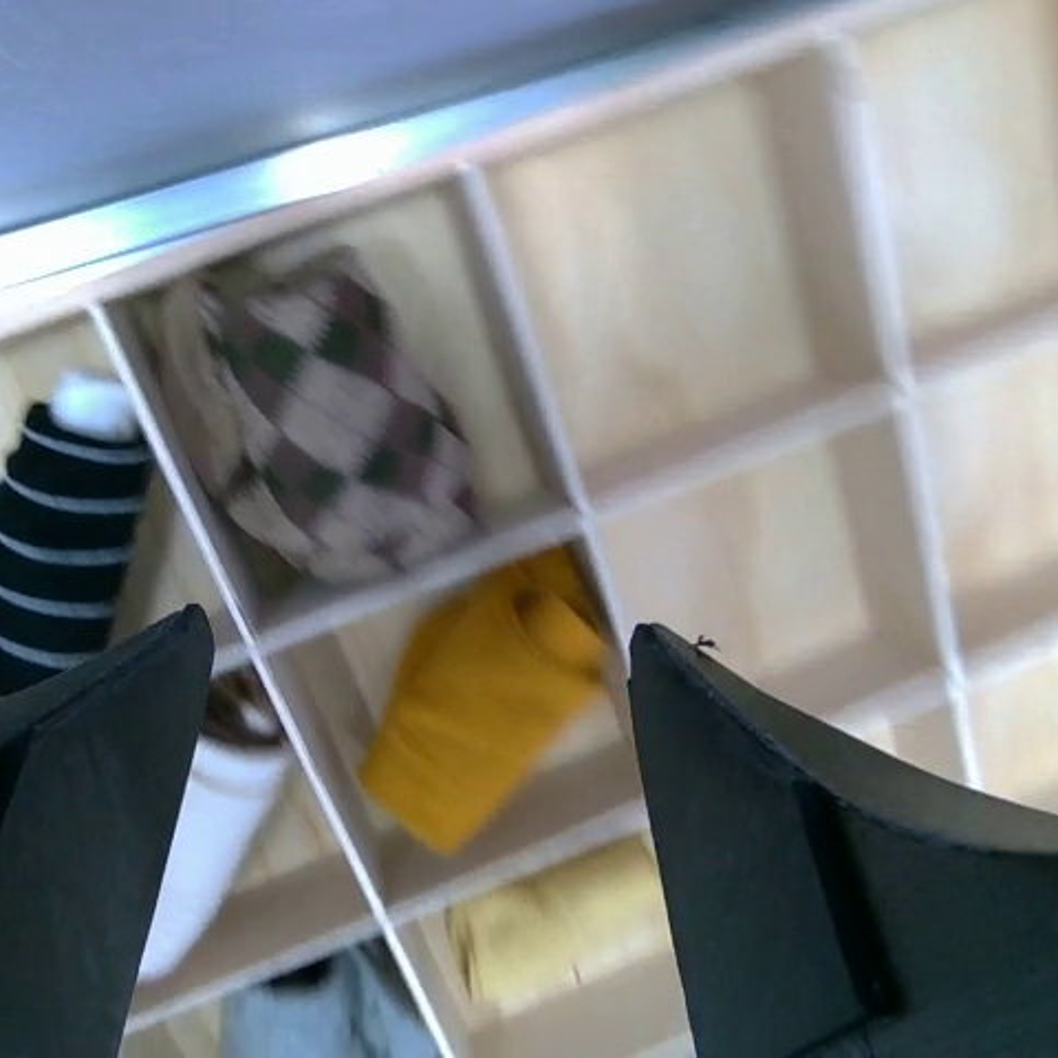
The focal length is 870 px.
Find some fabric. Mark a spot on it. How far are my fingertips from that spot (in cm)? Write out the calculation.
Where the fingertips would meet: at (418, 637), depth ≈ 14.9 cm
Fabric: at (503, 662), depth ≈ 27.3 cm
Ahead = object depth - fingertip depth = 27.3 - 14.9 = 12.4 cm
Right of the fingertips ≈ 2.2 cm
Down from the fingertips ≈ 2.3 cm
Distance = √(ahead² + right² + down²) = √(12.4² + 2.2² + 2.3²) = 12.8 cm
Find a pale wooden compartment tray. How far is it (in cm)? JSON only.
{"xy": [787, 329], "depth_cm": 30.9}
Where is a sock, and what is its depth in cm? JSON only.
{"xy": [51, 530], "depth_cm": 24.5}
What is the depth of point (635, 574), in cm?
31.2
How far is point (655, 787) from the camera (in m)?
0.132
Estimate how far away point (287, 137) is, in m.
0.269
